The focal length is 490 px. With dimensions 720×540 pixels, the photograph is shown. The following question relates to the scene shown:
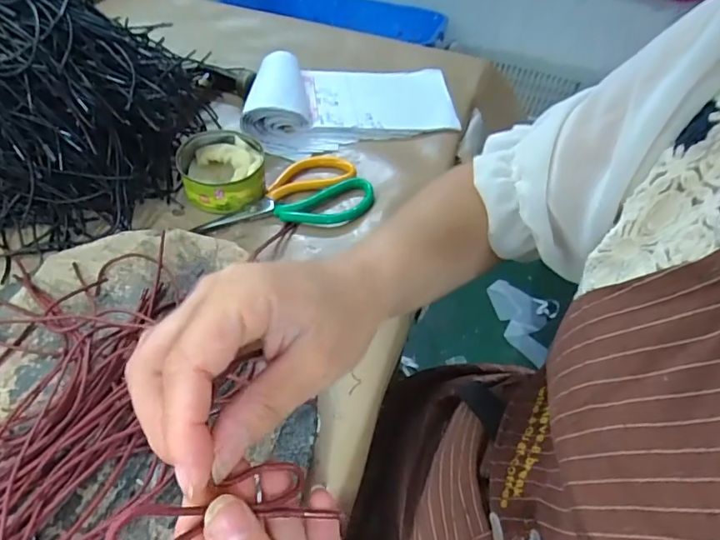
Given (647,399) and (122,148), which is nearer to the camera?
(647,399)

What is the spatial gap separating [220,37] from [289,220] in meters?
0.364

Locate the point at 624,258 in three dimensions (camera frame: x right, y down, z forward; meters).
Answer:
(0.140, -0.006, 0.261)

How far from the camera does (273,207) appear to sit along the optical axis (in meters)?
0.485

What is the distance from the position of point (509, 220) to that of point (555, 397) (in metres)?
0.126

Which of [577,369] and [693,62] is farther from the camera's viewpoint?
[577,369]

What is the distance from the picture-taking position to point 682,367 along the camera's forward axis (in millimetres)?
216

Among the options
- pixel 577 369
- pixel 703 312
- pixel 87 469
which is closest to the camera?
pixel 703 312

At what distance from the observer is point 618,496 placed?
22.4 centimetres

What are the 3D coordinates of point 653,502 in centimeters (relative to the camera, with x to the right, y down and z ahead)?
(12.5, 9.9, 21.0)

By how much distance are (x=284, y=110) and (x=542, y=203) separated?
312mm

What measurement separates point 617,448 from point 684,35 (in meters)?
0.202

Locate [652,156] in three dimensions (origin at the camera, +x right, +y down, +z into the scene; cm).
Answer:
(14.4, -5.6, 24.4)

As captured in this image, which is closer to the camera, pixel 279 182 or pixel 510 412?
pixel 510 412

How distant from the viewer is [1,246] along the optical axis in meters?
0.425

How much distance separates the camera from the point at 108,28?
427mm

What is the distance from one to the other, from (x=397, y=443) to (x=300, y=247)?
0.677ft

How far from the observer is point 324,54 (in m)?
0.708

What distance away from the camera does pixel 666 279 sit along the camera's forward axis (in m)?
0.231

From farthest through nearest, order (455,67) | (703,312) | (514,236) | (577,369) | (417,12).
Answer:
(417,12), (455,67), (514,236), (577,369), (703,312)

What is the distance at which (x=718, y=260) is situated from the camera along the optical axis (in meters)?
0.207

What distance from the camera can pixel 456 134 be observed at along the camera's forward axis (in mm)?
576

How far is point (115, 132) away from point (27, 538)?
0.305m
